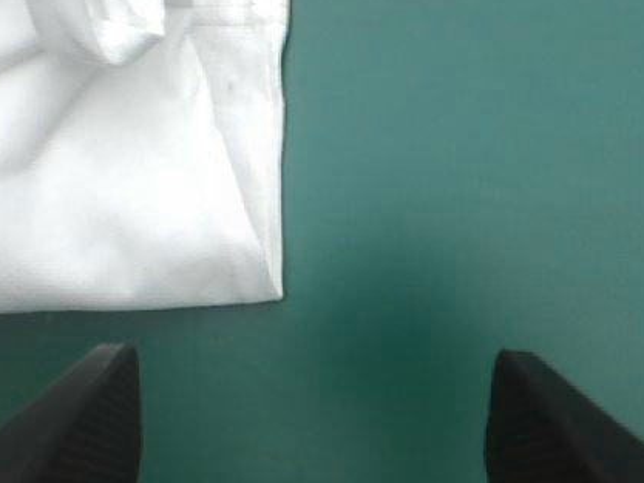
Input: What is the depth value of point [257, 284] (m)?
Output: It's about 0.258 m away.
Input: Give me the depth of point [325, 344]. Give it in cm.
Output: Around 25.7 cm.
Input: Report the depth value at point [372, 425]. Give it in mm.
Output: Close to 254 mm.
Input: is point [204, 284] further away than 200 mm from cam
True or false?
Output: true
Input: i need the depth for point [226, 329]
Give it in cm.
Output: Maybe 26.0 cm.
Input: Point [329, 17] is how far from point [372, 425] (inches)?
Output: approx 5.5 in
